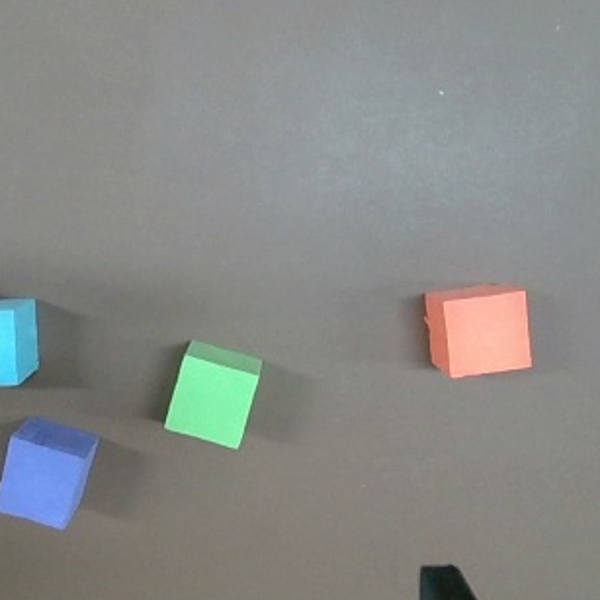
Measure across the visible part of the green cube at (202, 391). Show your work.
True span ≈ 6.1 cm
Edge pixels: (174, 383), (253, 406)
Apparent span = √((253 - 174)² + (406 - 383)²) = 82 px
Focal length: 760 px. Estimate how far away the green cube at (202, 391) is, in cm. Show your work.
Distance = focal length × true span / apparent span = 760 × 6.1 / 82 = 56.5 cm
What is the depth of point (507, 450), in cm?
63.1
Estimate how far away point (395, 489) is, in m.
0.64
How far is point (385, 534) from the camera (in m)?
0.64
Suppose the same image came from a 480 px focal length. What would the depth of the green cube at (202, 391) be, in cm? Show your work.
Distance = focal length × true span / apparent span = 480 × 6.1 / 82 = 35.7 cm
